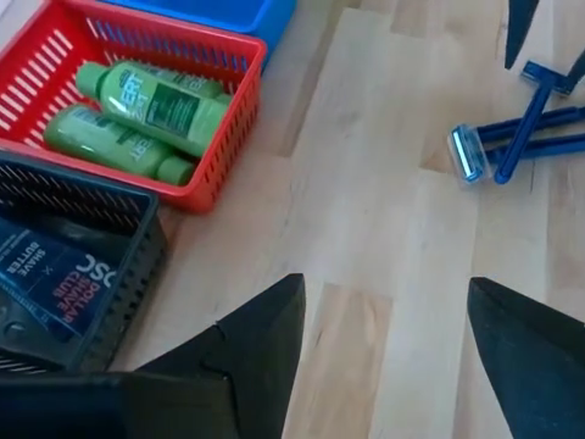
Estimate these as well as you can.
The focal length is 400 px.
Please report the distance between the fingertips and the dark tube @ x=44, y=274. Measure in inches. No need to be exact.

8 in from the fingertips.

